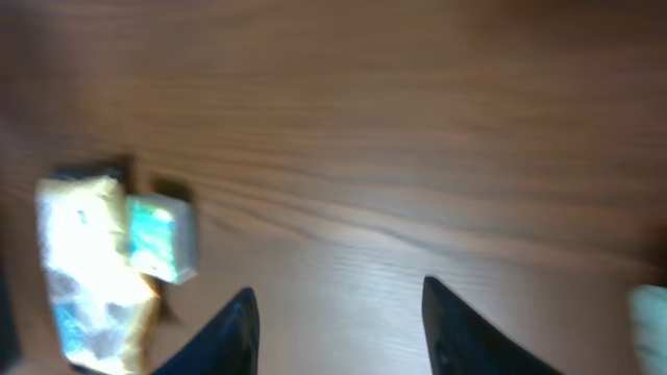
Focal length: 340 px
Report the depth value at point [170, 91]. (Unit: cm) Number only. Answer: 29.7
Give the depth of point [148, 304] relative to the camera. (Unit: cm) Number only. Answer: 34.4
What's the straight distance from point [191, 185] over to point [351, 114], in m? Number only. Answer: 0.168
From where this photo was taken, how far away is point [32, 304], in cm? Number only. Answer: 46.5
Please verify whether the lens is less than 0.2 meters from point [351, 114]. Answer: no
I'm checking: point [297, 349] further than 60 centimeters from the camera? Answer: no
